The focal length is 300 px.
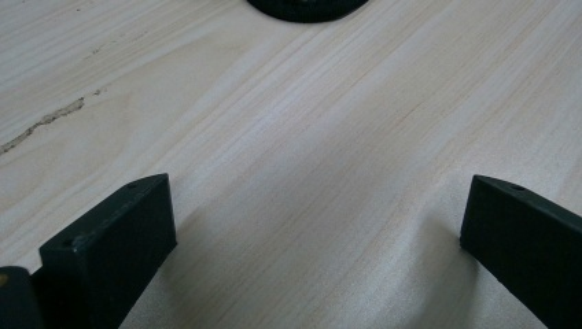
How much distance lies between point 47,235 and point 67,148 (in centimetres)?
3.3

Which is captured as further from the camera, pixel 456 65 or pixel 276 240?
pixel 456 65

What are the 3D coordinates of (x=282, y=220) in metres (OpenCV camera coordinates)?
(-0.003, 0.019, 0.101)

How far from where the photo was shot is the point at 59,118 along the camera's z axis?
11.9cm

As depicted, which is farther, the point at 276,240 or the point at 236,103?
the point at 236,103

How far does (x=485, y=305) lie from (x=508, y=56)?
0.110 meters

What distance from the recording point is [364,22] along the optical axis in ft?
0.476

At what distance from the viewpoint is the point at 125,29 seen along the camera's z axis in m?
0.143

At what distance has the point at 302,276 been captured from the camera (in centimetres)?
9.3

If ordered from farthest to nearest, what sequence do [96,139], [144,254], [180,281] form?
1. [96,139]
2. [180,281]
3. [144,254]

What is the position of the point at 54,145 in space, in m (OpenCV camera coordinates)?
(-0.091, -0.007, 0.113)

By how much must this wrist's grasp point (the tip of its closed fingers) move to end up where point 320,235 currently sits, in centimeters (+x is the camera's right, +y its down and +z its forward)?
(0.0, 1.6, -1.5)

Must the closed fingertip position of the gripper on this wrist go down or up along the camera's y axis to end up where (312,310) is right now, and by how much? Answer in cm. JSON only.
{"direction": "down", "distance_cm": 3.6}

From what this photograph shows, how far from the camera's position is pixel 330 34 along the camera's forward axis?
141mm

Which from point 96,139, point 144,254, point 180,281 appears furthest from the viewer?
point 96,139

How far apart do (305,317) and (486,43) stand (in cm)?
14.4

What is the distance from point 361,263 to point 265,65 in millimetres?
91

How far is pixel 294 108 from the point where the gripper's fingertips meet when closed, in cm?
3.2

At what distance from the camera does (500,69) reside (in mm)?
131

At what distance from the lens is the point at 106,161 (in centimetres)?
11.1

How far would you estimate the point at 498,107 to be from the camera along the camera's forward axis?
0.122m

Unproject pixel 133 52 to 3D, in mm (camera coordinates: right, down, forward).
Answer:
(-72, -51, 136)

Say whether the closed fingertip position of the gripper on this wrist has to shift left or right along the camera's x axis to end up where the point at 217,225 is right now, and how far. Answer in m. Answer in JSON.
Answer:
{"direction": "left", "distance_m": 0.034}

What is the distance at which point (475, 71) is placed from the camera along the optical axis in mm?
131

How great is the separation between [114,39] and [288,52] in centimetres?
8.3

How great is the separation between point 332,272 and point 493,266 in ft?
0.141

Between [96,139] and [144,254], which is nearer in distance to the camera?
[144,254]
